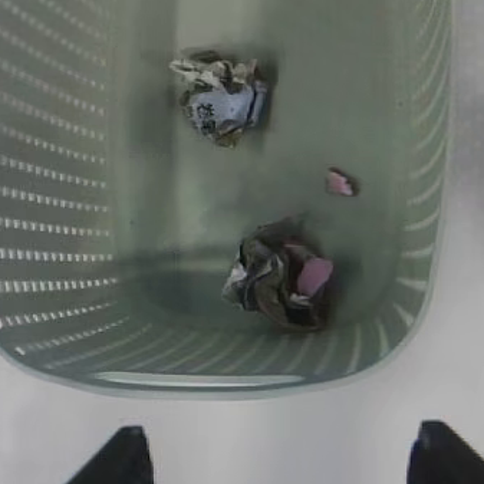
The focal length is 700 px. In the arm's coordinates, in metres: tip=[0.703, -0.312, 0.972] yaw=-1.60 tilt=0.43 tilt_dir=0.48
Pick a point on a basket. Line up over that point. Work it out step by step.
Basket: at (193, 374)
Going straight down, the gripper lands at: (339, 362)
Offset right in the picture ≈ -0.048 m
Offset up in the picture ≈ -0.004 m
Picture right, in the arm's axes = (cos(yaw), sin(yaw)) = (cos(-1.60), sin(-1.60)) = (-0.029, -1.000)
Picture up, in the arm's axes = (-sin(yaw), cos(yaw)) = (1.000, -0.029)
Move = offset right × picture right + offset up × picture up = -0.048 × (-0.029, -1.000) + (-0.004) × (1.000, -0.029) = (-0.003, 0.048) m
New position = tip + move = (0.703, -0.312) + (-0.003, 0.048) = (0.700, -0.264) m
Length of the move = √((-0.003)² + 0.048²) = 0.048 m
Lined up before moving (within 0.02 m)? 0.048 ≥ 0.02, so no
